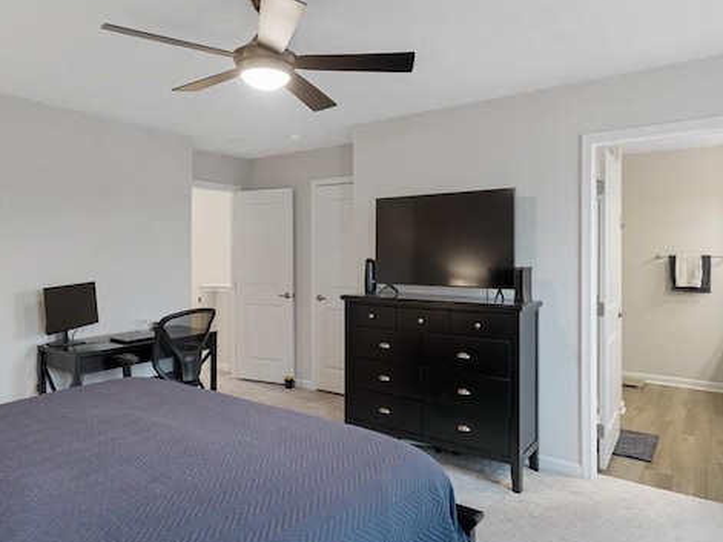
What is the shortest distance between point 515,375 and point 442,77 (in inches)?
72.0

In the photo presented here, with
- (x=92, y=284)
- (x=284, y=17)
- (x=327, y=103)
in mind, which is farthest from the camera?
(x=92, y=284)

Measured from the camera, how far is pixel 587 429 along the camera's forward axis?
3156 mm

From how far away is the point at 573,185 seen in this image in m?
3.18

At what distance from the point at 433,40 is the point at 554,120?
3.82ft

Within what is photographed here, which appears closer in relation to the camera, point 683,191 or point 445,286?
point 445,286

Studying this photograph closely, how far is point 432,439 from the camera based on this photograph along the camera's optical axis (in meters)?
3.23

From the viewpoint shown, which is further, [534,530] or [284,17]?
[534,530]

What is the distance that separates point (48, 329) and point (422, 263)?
8.58ft

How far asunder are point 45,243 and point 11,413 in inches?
74.5

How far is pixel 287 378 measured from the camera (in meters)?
5.24

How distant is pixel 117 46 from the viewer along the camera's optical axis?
255cm

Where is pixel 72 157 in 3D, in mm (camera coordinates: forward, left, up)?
(3679, 2148, 845)

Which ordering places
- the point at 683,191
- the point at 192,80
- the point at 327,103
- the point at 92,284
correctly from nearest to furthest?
the point at 327,103
the point at 192,80
the point at 92,284
the point at 683,191

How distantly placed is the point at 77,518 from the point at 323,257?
3.88 metres

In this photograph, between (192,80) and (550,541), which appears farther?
(192,80)

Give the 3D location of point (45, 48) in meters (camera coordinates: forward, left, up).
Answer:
(2.56, 1.64, 1.16)

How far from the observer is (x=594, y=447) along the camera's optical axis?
317 centimetres

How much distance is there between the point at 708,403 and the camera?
15.4 feet

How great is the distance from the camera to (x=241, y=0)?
6.88 feet

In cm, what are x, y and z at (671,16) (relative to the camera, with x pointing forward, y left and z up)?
(225, -140, 115)

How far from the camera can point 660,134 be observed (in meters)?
2.89

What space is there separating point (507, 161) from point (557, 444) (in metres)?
1.90
